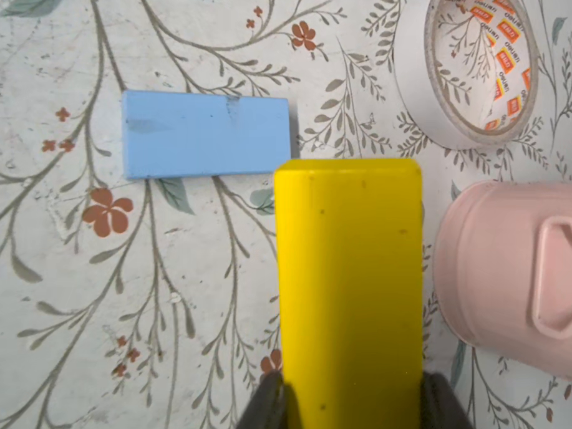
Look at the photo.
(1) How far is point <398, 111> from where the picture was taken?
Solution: 21.3 cm
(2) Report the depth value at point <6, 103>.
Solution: 15.2 cm
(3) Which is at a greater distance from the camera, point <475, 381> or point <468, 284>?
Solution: Point <475, 381>
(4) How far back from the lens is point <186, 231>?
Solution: 17.6 cm
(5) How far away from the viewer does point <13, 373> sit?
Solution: 15.8 cm
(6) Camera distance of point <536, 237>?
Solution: 17.0 cm
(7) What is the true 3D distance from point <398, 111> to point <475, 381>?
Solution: 15.4 cm
